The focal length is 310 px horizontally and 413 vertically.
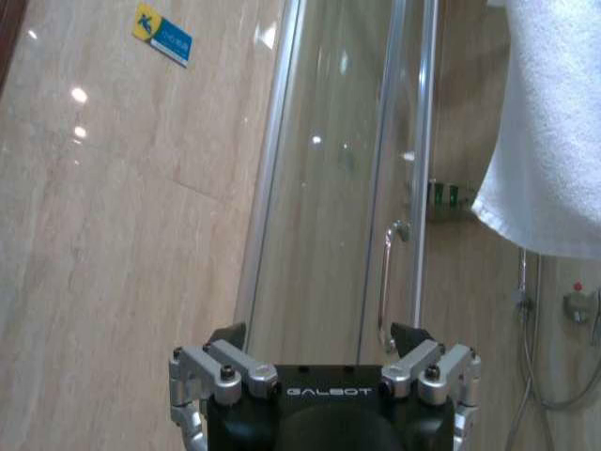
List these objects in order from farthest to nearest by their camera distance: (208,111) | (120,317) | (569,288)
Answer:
(569,288), (208,111), (120,317)

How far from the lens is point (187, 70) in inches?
29.06

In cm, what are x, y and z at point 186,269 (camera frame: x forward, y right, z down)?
(71.4, -27.7, 7.2)

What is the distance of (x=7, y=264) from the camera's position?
532mm

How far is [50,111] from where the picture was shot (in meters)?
0.577

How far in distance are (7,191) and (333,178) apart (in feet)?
1.952

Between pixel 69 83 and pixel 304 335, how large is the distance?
59.5cm

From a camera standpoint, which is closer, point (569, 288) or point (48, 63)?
point (48, 63)

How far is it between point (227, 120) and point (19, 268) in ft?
1.582

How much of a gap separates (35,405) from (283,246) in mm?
515

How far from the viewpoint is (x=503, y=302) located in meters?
1.101

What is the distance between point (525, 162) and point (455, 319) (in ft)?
3.131

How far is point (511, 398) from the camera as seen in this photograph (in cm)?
102.1

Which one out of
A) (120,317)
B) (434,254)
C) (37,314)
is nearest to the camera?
(37,314)

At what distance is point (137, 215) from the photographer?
65.8 cm

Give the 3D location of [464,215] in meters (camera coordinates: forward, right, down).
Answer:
(1.276, 0.671, -0.039)

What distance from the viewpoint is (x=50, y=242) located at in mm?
567

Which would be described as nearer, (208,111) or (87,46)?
(87,46)

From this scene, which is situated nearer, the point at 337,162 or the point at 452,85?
the point at 337,162

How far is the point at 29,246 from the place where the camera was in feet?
1.803

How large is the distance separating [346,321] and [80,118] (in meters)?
0.599

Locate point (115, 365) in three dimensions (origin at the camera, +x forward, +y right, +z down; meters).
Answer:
(0.620, -0.387, 0.211)

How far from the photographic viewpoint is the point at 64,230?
1.903ft
